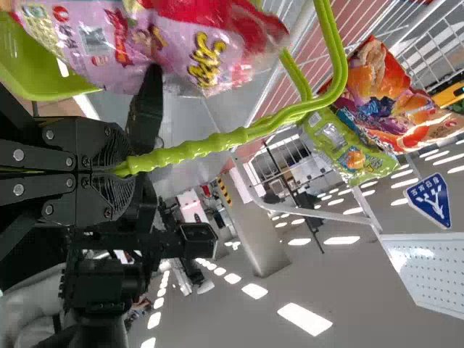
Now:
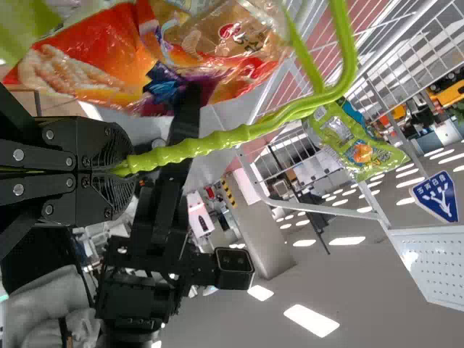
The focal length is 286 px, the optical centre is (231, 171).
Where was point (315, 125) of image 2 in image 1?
[310, 130]
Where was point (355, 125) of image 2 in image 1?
[349, 132]
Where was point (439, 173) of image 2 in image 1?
[433, 175]
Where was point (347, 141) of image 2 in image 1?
[341, 147]
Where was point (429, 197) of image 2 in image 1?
[422, 199]
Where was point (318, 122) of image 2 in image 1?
[313, 128]
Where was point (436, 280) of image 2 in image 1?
[425, 285]
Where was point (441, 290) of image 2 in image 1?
[429, 294]
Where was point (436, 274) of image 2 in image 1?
[425, 279]
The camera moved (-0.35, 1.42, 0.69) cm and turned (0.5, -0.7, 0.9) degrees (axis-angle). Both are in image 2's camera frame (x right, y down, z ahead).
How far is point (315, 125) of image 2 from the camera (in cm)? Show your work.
Match in image 1: (310, 130)
Lens distortion: small
Corrected for the turn = (310, 130) rotated by (-0.5, 0.7, -0.9) degrees = (313, 131)
Parallax in y = 131 - 125 = 6 px, too small to triangulate
Depth by eye: about 64.1 cm
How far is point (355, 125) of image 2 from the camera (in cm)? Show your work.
Match in image 1: (349, 132)
Lens distortion: small
Corrected for the turn = (349, 132) rotated by (-0.5, 0.7, -0.9) degrees = (352, 132)
Parallax in y = 132 - 125 = 7 px, too small to triangulate
Depth by eye: about 57.5 cm
